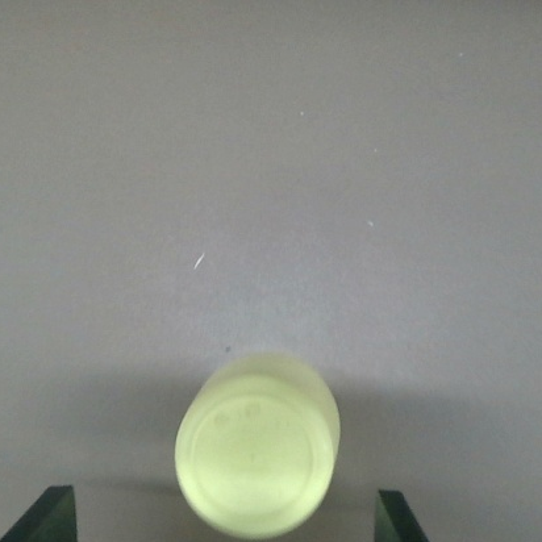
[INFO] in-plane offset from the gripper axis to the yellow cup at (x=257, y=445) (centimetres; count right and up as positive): [0.9, 1.5]
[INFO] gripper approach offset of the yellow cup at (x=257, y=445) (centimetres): 1.0
